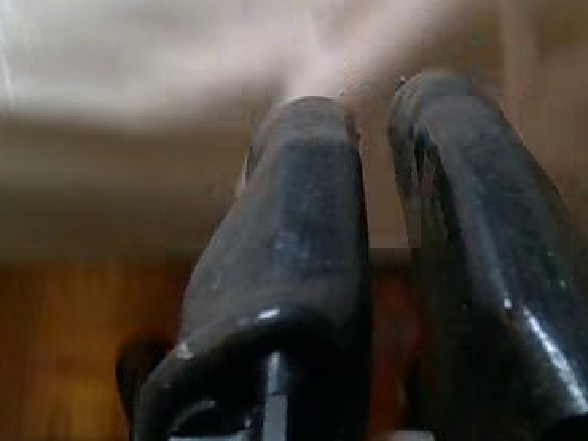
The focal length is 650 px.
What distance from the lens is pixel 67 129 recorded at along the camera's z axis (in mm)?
274

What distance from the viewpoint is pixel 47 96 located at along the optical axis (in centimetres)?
27.0

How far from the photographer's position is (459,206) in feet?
0.21

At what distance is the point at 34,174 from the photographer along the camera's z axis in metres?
0.30

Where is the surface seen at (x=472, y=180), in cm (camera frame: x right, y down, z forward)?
(1.8, -0.4, 6.4)

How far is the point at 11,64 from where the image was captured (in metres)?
0.27

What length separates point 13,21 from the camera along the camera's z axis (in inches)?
10.85

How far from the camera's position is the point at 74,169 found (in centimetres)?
28.9

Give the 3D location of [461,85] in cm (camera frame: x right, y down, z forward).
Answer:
(2.5, -2.1, 9.4)

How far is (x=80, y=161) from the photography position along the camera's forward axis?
28.4cm

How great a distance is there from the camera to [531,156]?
7.1 centimetres
